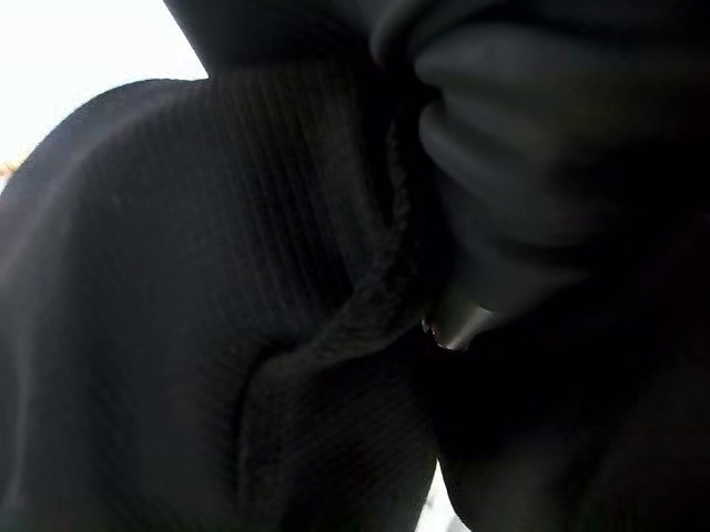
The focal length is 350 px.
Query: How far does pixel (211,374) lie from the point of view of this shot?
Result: About 7.9 centimeters
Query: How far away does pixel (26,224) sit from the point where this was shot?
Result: About 7.7 centimeters
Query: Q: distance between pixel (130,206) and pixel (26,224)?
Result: About 3.1 centimeters
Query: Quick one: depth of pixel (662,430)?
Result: About 7.4 centimeters
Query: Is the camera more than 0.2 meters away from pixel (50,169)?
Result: No
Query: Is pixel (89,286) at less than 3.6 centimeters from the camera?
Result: No
